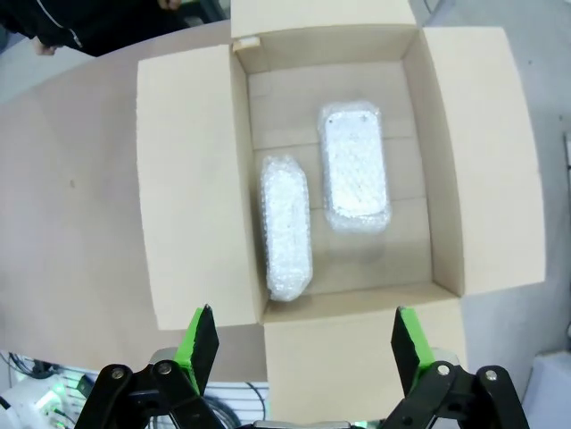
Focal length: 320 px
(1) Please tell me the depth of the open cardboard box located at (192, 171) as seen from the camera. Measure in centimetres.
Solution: About 35.8 centimetres.
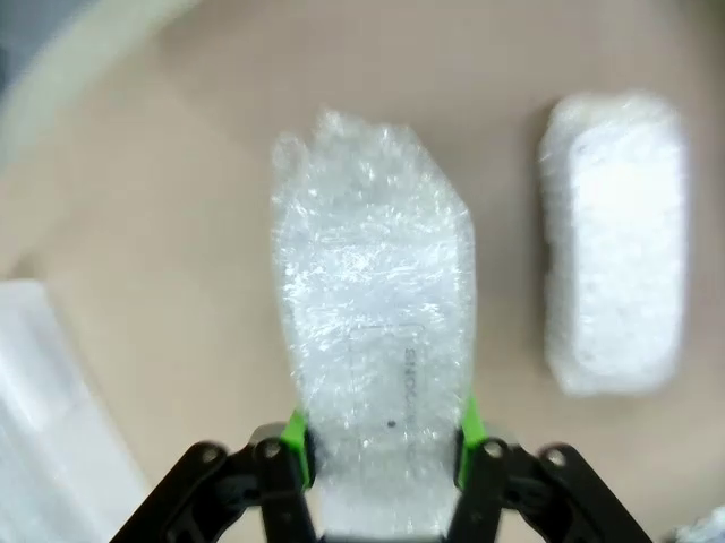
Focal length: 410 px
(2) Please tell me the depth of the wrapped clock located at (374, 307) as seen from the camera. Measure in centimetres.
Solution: About 10.8 centimetres.
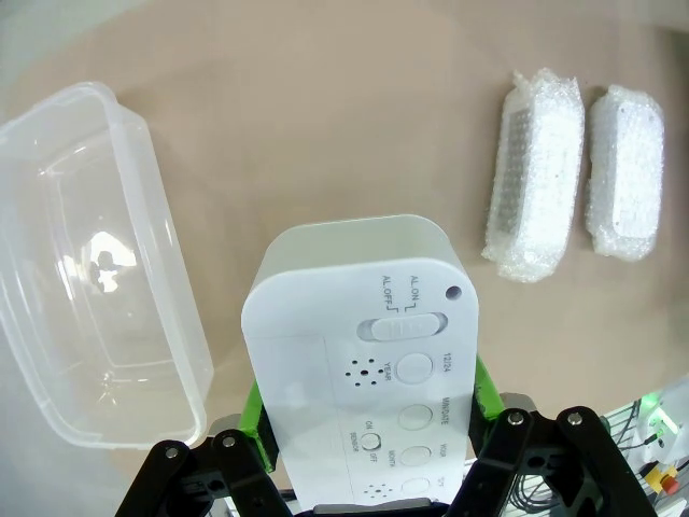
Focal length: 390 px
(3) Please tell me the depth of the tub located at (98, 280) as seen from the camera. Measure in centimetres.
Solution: About 37.8 centimetres.
